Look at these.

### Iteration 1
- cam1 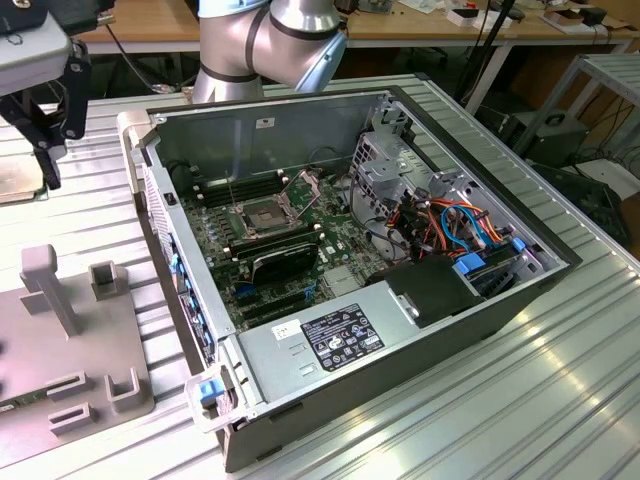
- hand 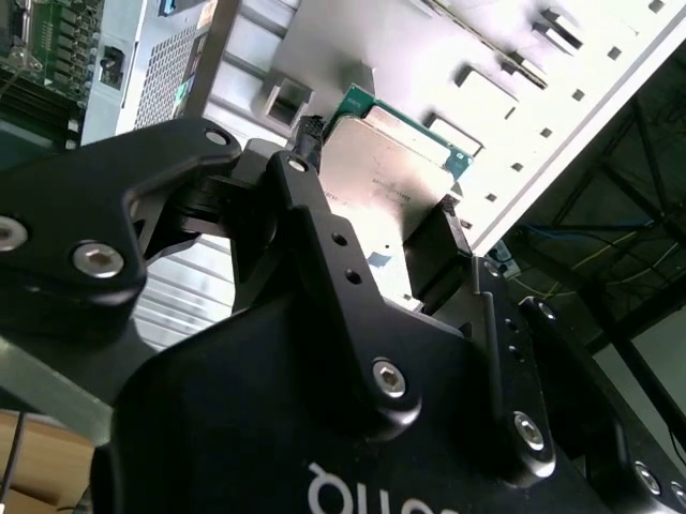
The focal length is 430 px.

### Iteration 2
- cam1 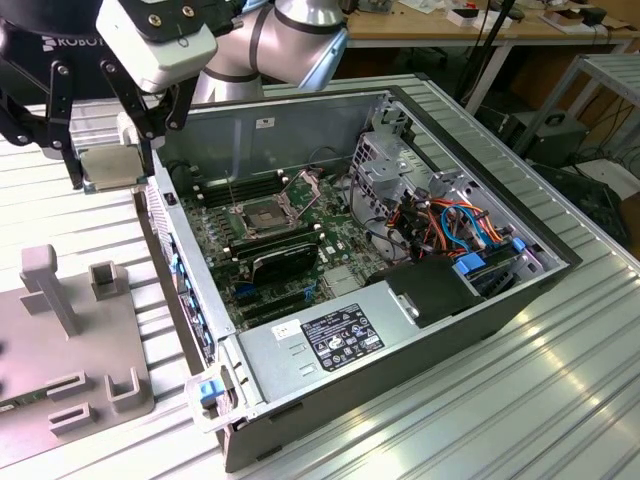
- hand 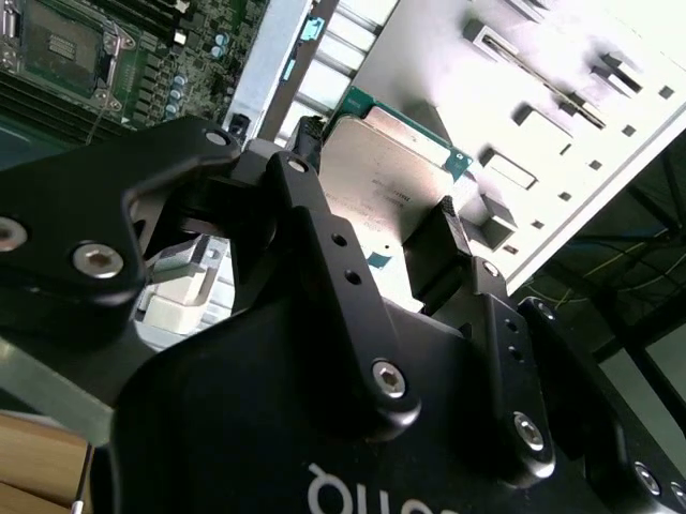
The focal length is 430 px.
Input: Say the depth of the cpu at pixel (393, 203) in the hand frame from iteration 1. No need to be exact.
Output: 15 cm
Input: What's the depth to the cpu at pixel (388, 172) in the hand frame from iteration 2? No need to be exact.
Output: 14 cm
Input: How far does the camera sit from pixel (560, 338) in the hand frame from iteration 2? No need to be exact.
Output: 12 cm
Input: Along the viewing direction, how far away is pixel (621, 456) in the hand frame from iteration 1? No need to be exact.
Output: 9 cm
